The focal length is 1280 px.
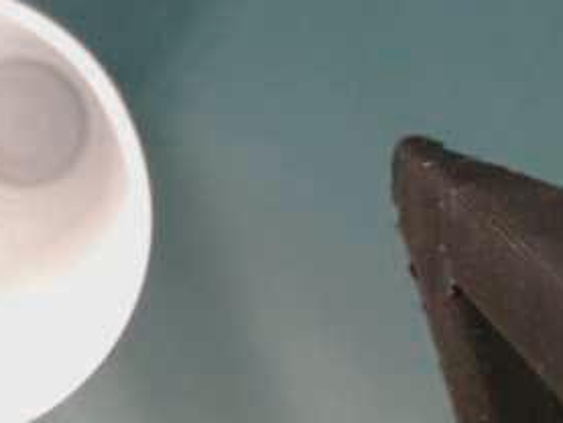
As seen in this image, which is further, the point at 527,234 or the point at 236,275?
the point at 236,275

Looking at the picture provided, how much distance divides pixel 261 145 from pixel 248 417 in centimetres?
6.4

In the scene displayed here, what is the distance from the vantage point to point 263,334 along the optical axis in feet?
0.946

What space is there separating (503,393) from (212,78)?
177 mm

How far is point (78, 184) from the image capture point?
0.903 feet

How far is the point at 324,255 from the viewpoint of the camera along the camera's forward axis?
28.3cm

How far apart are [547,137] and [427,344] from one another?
2.09 inches

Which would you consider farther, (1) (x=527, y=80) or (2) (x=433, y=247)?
(1) (x=527, y=80)

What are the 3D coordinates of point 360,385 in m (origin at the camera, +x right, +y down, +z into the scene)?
(0.018, 0.039, 0.291)

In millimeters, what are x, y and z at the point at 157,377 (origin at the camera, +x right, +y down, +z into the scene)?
(-28, 38, 292)

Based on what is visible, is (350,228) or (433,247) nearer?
(433,247)

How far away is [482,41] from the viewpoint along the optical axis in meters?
0.270

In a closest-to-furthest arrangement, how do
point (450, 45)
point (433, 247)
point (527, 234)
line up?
1. point (527, 234)
2. point (433, 247)
3. point (450, 45)

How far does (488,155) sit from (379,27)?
0.036 m

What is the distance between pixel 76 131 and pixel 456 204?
0.594 feet

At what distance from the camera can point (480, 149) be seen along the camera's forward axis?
276 millimetres

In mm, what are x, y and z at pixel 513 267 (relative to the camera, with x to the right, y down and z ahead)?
(16, 4, 91)

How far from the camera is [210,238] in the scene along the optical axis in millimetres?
283

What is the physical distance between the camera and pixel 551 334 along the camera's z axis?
84 millimetres

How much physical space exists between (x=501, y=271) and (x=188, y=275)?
7.67 inches

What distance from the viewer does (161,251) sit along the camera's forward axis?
28.4 cm

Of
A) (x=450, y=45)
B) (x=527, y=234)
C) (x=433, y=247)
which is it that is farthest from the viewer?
(x=450, y=45)

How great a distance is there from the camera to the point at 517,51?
0.888 feet
